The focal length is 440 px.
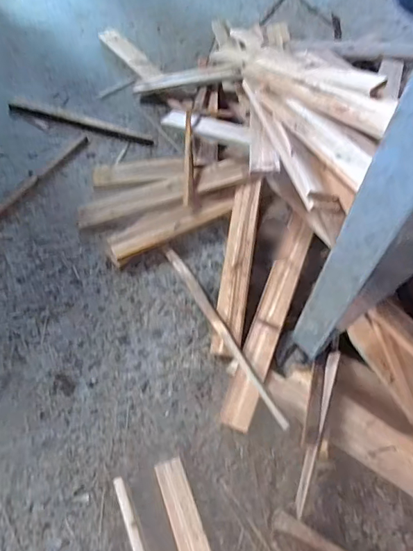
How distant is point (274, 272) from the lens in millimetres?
963

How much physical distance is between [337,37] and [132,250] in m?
0.988

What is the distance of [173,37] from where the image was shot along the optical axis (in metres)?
1.401

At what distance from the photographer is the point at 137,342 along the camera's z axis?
0.976 m

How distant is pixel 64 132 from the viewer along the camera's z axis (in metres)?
1.243

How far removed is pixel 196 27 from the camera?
4.671ft

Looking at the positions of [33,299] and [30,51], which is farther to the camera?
[30,51]

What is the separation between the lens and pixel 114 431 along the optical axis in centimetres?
89.1

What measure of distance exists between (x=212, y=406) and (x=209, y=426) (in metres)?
0.040

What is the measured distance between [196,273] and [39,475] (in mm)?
535

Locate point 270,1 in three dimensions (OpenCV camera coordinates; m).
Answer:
(0.213, -0.912, 1.437)

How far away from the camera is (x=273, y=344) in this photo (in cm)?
91.1

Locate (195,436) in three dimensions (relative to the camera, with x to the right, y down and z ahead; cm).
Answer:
(-2.3, 32.3, 88.5)

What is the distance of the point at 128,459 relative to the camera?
0.868 metres

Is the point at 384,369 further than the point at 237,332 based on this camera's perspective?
No

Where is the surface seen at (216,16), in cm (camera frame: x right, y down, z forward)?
(3.2, -86.4, 143.3)

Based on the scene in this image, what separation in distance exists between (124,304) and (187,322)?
0.154m

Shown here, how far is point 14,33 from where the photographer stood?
143.8cm

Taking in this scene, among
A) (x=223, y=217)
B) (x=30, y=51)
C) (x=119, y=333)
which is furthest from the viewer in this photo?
(x=30, y=51)

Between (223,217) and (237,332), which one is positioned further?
(223,217)

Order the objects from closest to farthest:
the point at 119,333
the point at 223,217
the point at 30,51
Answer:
the point at 119,333 < the point at 223,217 < the point at 30,51

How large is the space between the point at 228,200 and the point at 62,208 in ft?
1.451

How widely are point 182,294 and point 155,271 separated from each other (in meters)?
0.093
